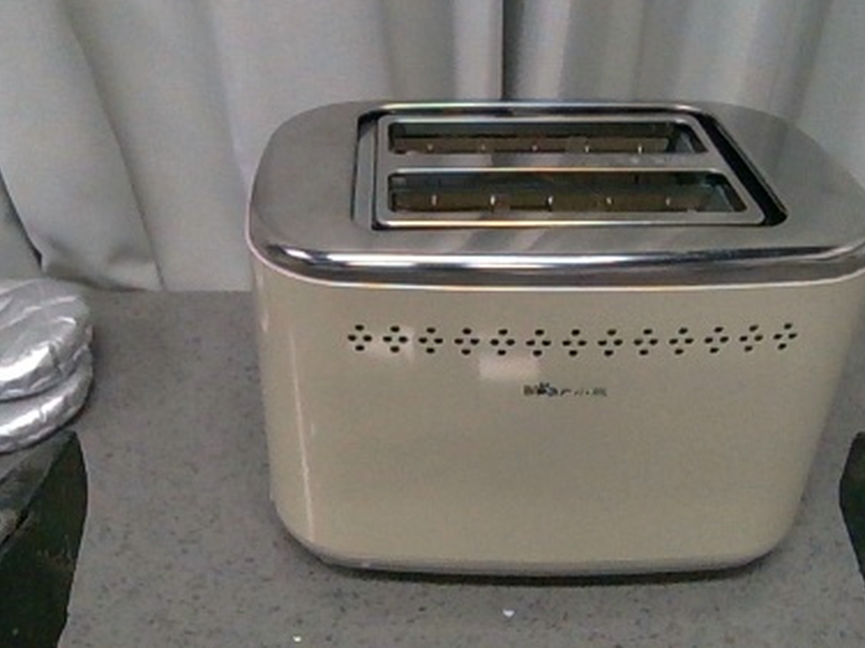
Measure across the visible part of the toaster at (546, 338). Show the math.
Physical size ~ 23.2 cm
Opposite edges: (259, 338), (852, 338)
Size in pixels = 852 - 259 = 593 px
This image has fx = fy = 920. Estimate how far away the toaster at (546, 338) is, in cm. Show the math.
Depth = focal length * physical size / size in pixels = 920 * 23.2 / 593 = 36.0 cm
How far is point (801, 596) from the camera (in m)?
0.418
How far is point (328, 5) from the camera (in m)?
0.527
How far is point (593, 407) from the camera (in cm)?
35.7
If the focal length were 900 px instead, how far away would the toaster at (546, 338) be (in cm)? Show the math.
Depth = focal length * physical size / size in pixels = 900 * 23.2 / 593 = 35.2 cm
